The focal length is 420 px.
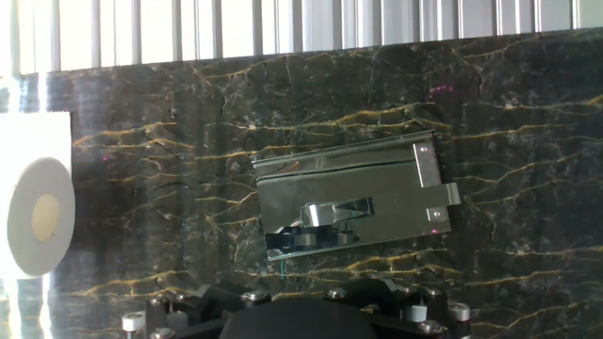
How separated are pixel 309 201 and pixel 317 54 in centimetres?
14.4

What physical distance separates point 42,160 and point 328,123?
0.250 meters

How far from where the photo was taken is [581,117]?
1.378 feet

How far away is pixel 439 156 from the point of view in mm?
416

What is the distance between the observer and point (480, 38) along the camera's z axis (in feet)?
1.371

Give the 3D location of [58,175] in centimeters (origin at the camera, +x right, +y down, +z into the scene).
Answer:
(-21.7, 0.9, 37.9)

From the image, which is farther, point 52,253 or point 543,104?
point 543,104

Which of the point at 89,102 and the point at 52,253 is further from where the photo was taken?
the point at 89,102

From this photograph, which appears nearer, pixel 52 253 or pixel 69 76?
pixel 52 253

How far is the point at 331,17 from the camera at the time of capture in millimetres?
417

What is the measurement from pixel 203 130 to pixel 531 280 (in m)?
0.352

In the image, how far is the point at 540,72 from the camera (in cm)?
41.9

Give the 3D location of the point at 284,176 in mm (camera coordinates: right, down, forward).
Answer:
(-20, 10, 410)

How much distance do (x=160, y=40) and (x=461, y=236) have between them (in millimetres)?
349

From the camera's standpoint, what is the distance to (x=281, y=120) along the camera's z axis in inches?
16.26

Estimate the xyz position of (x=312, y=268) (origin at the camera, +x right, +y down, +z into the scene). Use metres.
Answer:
(0.008, 0.100, 0.413)

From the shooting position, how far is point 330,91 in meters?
0.414

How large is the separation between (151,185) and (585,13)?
460 mm

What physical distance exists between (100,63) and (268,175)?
19.4 centimetres

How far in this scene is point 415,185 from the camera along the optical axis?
407mm

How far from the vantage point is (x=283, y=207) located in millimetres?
409
